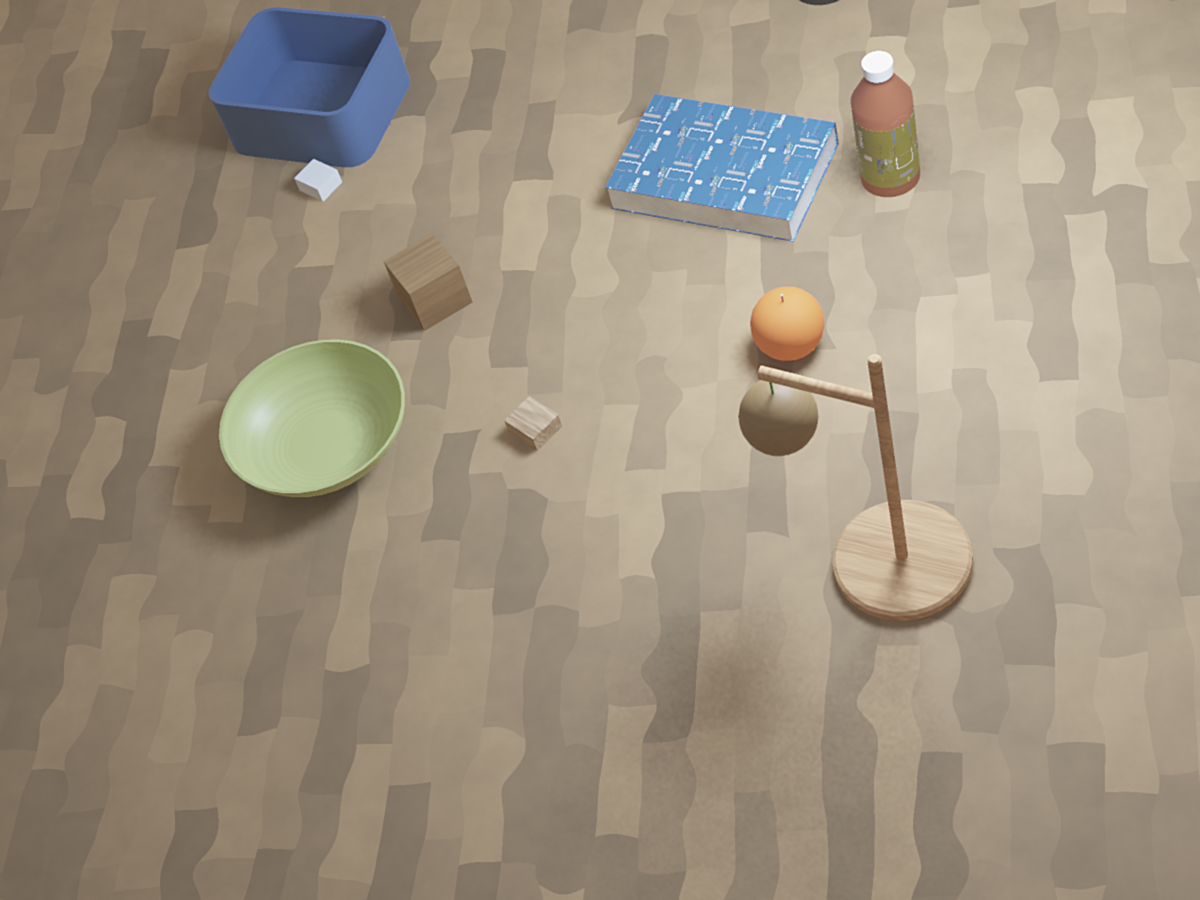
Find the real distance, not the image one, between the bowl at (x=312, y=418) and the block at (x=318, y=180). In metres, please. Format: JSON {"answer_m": 0.33}
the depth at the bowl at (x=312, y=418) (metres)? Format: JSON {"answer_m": 2.14}
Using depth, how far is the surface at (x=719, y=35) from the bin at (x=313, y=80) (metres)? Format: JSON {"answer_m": 0.48}
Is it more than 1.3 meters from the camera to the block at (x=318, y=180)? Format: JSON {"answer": true}
